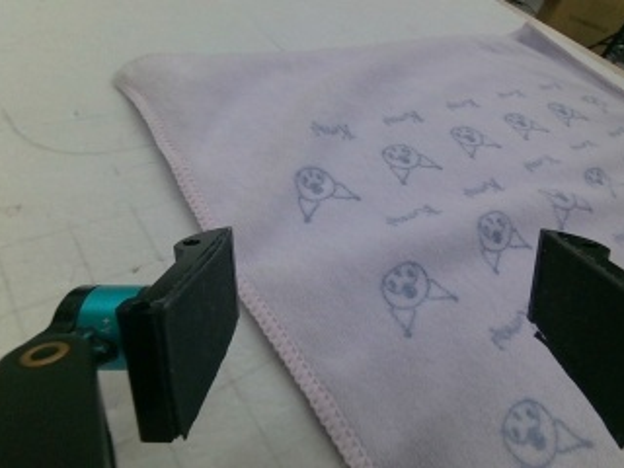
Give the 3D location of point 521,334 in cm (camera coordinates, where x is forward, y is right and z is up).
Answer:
(15.0, 7.7, -3.7)

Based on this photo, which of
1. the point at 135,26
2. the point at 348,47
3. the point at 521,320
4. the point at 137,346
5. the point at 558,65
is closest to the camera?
the point at 137,346

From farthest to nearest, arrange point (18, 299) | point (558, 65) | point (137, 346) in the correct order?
1. point (558, 65)
2. point (18, 299)
3. point (137, 346)

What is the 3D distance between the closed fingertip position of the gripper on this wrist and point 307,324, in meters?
0.037

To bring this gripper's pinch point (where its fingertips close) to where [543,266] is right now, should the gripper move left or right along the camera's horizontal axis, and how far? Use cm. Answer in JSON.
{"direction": "right", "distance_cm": 3.5}

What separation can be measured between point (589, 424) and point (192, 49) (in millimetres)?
249

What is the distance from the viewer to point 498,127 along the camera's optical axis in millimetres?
254

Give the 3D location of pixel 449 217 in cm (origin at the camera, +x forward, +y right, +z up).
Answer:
(18.6, 6.2, 0.7)

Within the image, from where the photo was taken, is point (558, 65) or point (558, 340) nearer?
point (558, 340)

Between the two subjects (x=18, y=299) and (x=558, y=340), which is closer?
(x=558, y=340)

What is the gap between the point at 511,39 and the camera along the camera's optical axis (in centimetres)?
37.7

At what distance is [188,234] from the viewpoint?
0.493 ft

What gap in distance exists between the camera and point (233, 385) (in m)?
0.118

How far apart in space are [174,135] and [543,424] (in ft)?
0.575

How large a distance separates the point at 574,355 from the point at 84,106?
197 mm

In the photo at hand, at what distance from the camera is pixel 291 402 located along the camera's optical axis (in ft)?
0.387

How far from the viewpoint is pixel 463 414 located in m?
0.125

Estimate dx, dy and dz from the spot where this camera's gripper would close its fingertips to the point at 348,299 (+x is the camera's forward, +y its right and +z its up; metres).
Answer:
(0.032, -0.006, -0.015)

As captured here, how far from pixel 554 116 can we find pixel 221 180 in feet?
0.801

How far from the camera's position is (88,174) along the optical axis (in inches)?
6.29

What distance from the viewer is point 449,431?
121mm

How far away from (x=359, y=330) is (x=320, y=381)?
2.2 centimetres

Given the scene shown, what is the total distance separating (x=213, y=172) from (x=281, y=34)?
0.146 metres

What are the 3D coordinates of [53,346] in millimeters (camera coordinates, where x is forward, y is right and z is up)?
(65, -38, -16)

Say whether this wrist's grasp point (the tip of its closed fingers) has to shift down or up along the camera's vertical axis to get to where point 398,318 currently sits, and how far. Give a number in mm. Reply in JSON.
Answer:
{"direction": "down", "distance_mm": 22}

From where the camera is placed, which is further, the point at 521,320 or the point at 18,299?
the point at 521,320

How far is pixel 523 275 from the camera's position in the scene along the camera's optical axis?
0.171m
